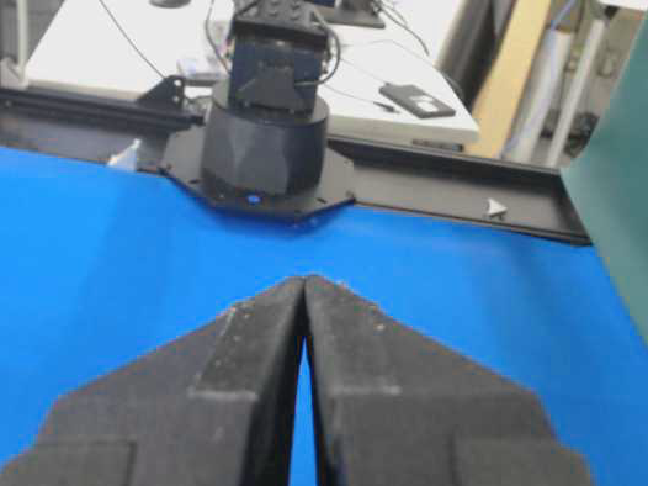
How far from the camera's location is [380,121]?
1.159 metres

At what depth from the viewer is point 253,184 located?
2.601 feet

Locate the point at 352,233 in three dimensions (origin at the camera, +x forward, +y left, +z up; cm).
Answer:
(80.9, -2.9, 0.9)

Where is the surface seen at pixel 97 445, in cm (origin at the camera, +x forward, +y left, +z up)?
(8.2, 2.4, -2.1)

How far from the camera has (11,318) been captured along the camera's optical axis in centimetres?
58.6

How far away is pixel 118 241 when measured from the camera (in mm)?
710

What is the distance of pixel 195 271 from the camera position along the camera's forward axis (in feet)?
2.268

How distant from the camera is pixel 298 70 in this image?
0.744 meters

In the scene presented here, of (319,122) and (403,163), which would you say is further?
(403,163)

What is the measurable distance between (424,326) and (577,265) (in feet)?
0.785

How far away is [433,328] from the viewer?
2.242 ft

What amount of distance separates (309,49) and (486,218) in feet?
0.966

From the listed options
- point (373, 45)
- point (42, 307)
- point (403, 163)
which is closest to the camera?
point (42, 307)

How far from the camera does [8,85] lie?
95.3 centimetres

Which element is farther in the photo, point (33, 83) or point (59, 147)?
point (33, 83)

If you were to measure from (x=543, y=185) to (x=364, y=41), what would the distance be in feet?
2.040

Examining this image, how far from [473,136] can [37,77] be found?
0.618m

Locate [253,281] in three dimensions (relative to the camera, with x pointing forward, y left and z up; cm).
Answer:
(69.6, 6.2, -3.4)

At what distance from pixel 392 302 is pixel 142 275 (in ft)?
0.715

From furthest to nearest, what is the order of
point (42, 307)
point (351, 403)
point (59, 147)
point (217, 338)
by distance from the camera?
point (59, 147) > point (42, 307) > point (217, 338) > point (351, 403)

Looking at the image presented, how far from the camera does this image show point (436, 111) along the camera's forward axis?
1223 millimetres

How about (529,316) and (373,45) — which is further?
(373,45)

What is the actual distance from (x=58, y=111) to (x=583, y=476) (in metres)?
0.949
